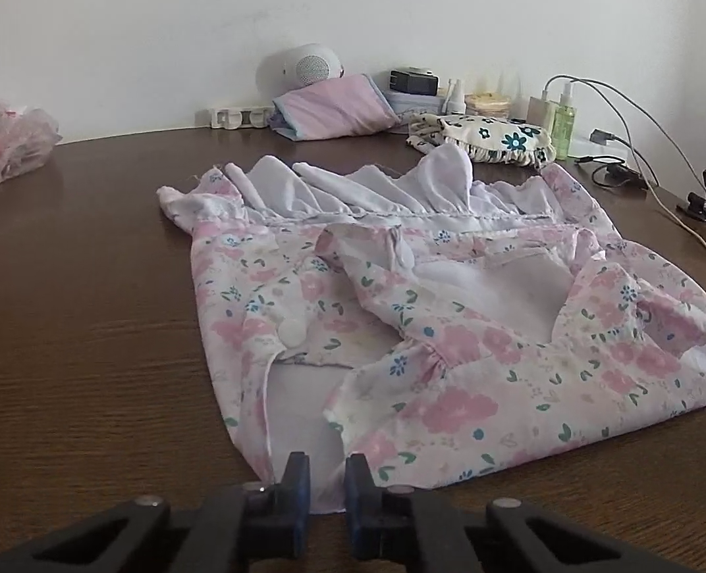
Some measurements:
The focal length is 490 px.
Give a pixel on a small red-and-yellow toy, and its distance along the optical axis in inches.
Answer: Small red-and-yellow toy not visible
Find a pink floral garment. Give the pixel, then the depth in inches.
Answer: (432, 338), 8.1 inches
